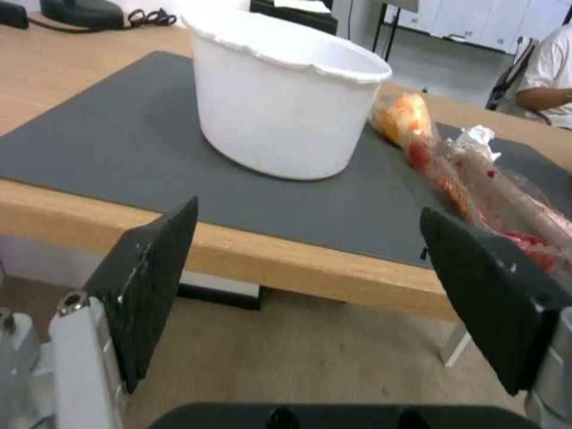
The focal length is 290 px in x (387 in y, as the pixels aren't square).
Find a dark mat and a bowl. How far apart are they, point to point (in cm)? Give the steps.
Dark mat: at (119, 149), depth: about 28.6 cm
Bowl: at (286, 101), depth: about 26.0 cm
Gap across the image: about 16.8 cm
Depth gap = 28.6 - 26.0 = 2.6 cm
Distance = sqrt(gap across the image^2 + depth gap^2) = sqrt(16.8^2 + 2.6^2) = 17.0 cm
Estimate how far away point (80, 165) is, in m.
0.255
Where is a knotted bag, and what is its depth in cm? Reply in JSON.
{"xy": [405, 116], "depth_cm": 42.8}
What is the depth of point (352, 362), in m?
1.165
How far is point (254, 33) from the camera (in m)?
0.413
